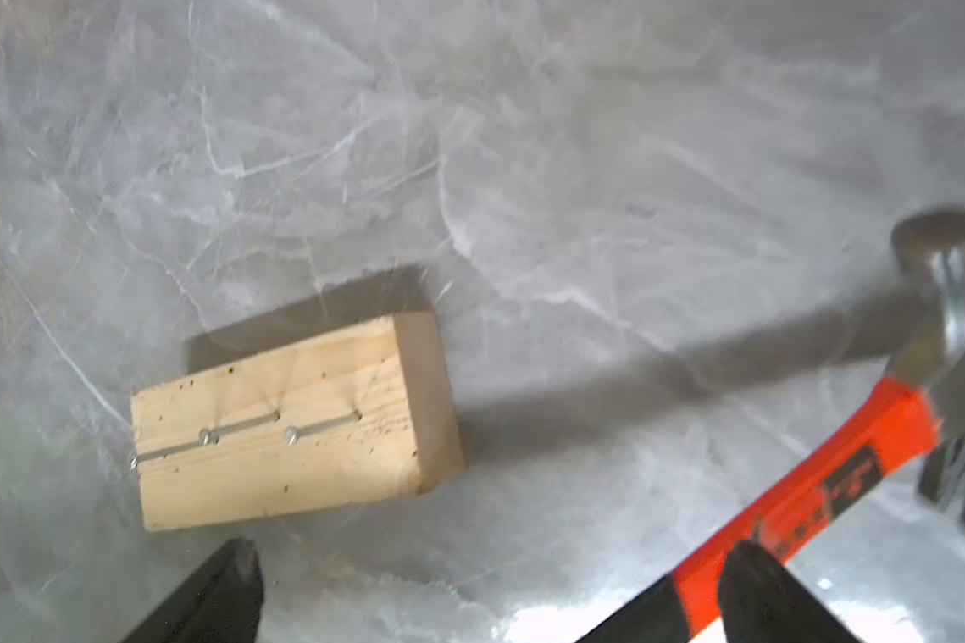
Measured along the approach axis, the fingertips are short of the wood block seen at (x=292, y=437) by 6 inches.
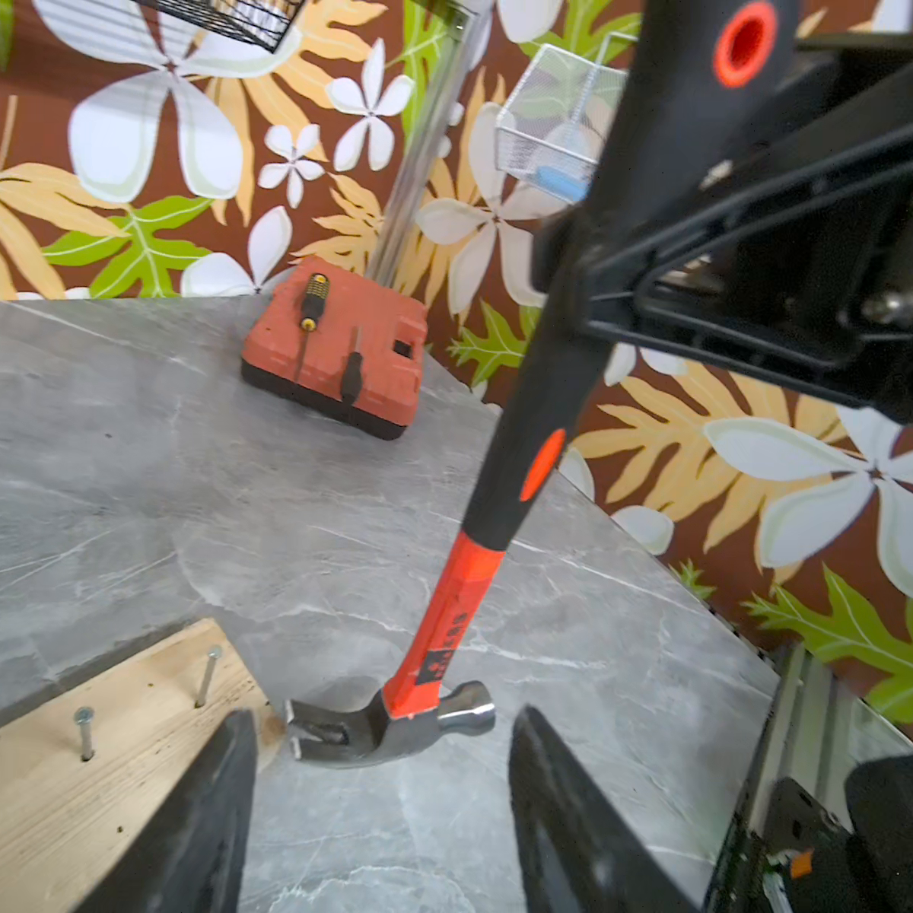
Measured along the approach axis, the fingertips are short of the plank seen at (x=9, y=790) by 3 inches.
